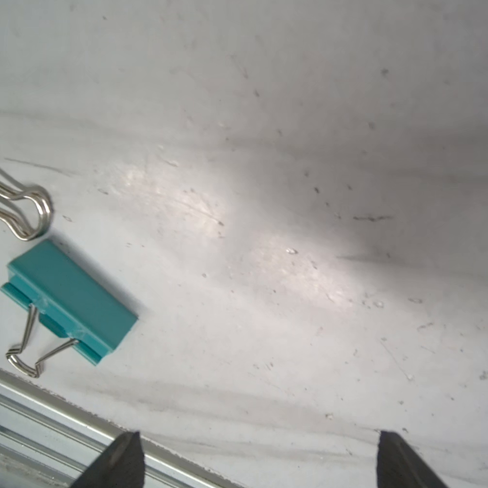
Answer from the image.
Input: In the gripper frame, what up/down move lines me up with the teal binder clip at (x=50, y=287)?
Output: 2.3 centimeters up
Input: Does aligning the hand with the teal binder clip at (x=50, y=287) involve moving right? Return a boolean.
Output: False
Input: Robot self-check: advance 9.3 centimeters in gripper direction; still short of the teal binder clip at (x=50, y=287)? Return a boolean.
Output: False
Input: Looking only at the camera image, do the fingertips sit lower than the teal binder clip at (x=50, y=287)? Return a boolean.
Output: True
